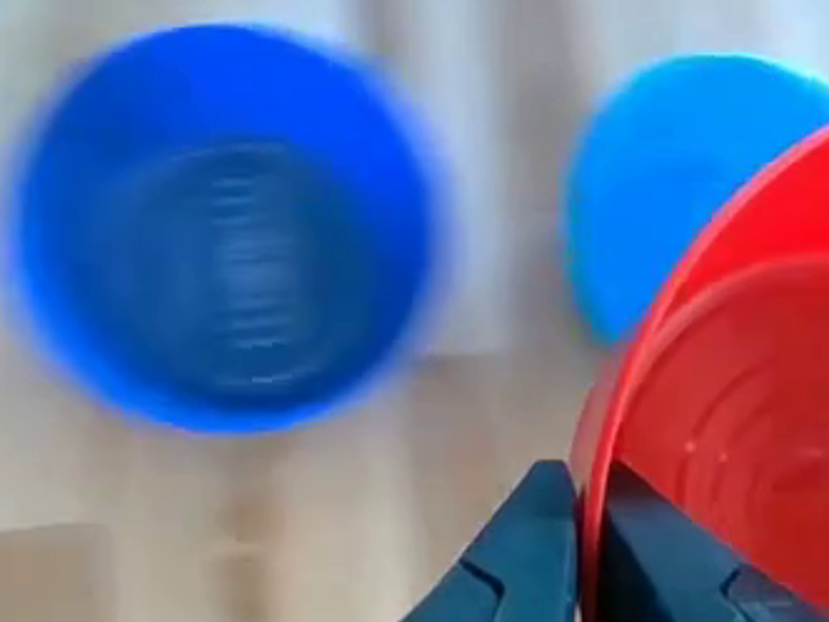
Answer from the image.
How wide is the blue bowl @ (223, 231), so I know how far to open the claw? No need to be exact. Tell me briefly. Around 12 cm across.
